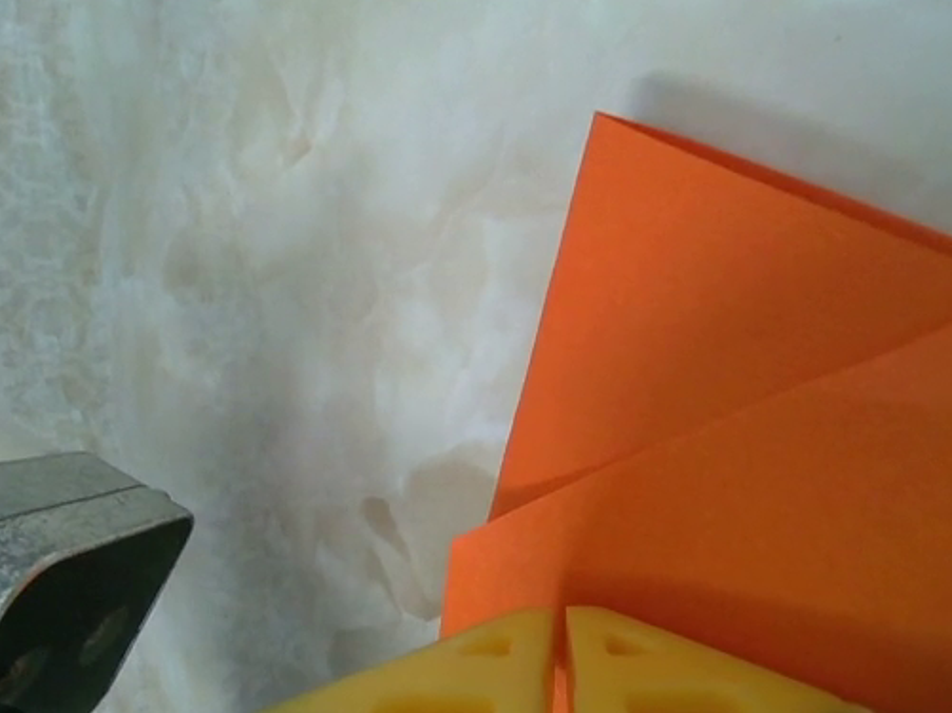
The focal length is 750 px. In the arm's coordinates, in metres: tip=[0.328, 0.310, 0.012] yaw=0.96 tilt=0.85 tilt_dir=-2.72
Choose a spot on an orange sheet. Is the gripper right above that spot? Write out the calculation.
Orange sheet: pixel (717, 284)
Going straight down, the gripper lands at: (592, 629)
Gap right in the picture: about 0.020 m
Gap up in the picture: about 0.045 m
Picture right, in the arm's axes = (cos(yaw), sin(yaw)) = (cos(0.96), sin(0.96)) = (0.574, 0.819)
Picture up, in the arm's axes = (-sin(yaw), cos(yaw)) = (-0.819, 0.574)
Move = gap right * picture right + gap up * picture up = 0.020 * (0.574, 0.819) + 0.045 * (-0.819, 0.574) = (-0.025, 0.042) m
New position = tip + move = (0.328, 0.310) + (-0.025, 0.042) = (0.303, 0.352) m
Length of the move = sqrt((-0.025)^2 + 0.042^2) = 0.049 m
Lined up (within 0.02 m)? 0.049 >= 0.02, so no
